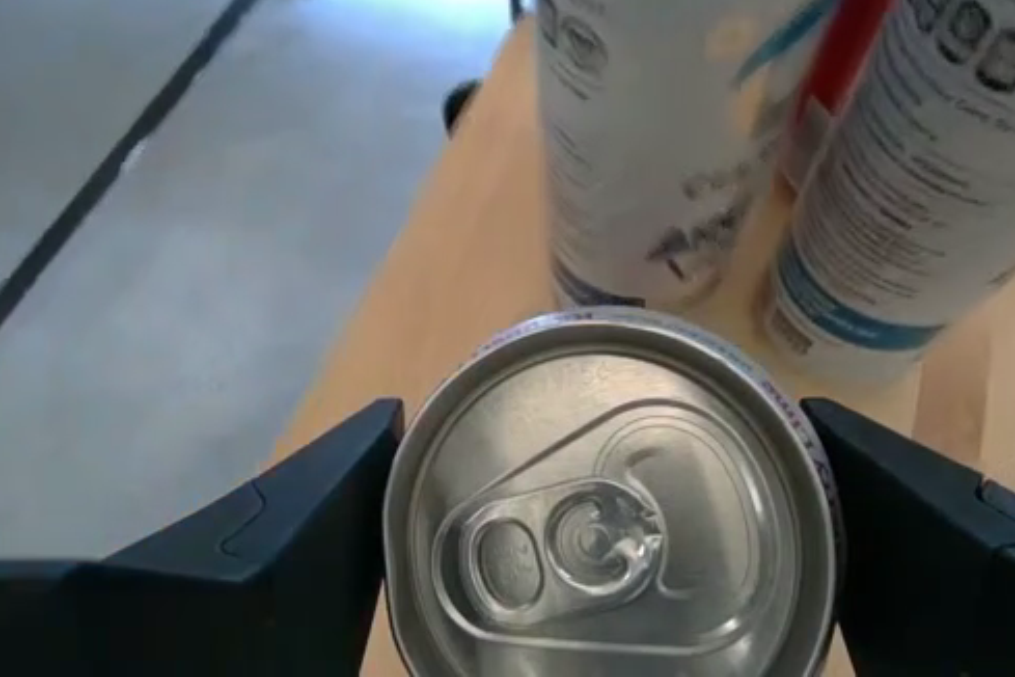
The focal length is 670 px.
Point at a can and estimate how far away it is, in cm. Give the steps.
Location: (613, 518)
Edges: (387, 492), (833, 492)
Span in pixels = 833 − 387 = 446 px
Actual span ≈ 5.4 cm
Depth = focal length × actual span / span in pixels = 670 × 5.4 / 446 = 8.1 cm
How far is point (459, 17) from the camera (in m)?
1.69
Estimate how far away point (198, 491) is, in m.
1.15
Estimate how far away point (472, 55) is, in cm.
162.4
